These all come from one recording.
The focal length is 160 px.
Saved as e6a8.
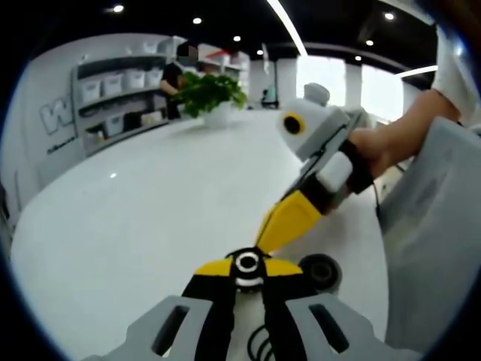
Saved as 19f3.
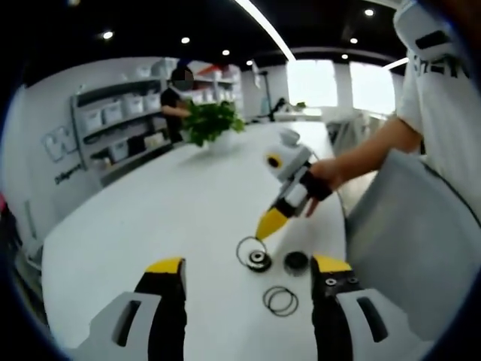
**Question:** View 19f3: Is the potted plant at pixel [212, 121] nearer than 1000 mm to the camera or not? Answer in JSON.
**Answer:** {"result": true}

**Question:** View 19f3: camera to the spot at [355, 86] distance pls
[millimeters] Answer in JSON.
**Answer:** {"result_mm": 3285}

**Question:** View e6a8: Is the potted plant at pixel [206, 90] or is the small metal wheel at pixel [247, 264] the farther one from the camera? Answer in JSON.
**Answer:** {"result": "potted plant"}

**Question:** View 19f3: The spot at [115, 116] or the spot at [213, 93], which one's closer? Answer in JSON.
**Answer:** {"result": "spot at [115, 116]"}

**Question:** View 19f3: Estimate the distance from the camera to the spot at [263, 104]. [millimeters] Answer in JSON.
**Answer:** {"result_mm": 1948}

